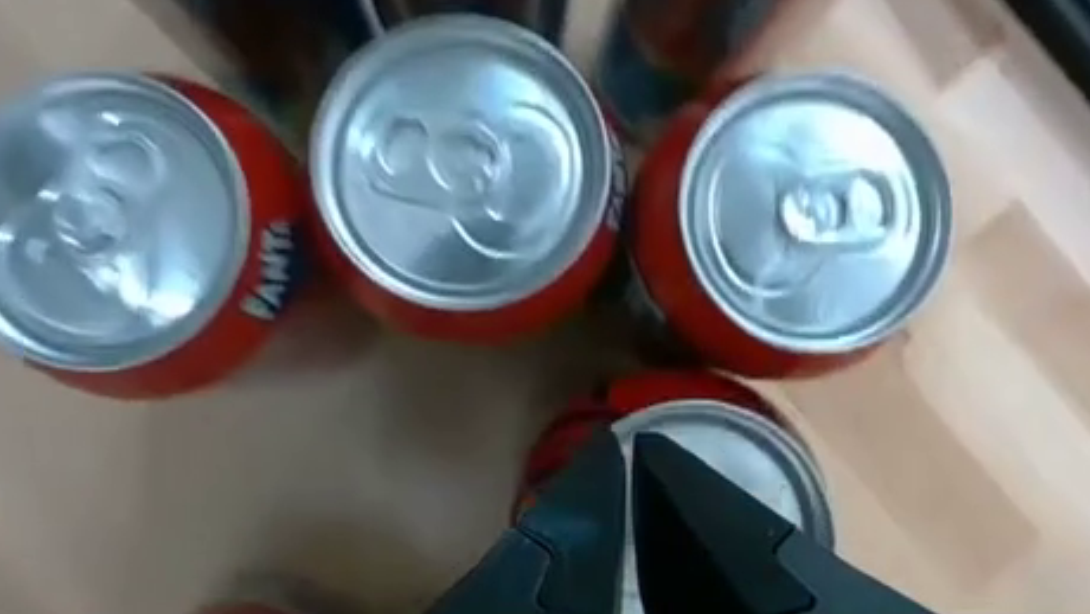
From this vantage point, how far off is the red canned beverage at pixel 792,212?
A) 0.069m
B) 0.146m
B
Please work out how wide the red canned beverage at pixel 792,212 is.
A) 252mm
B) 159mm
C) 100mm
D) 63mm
D
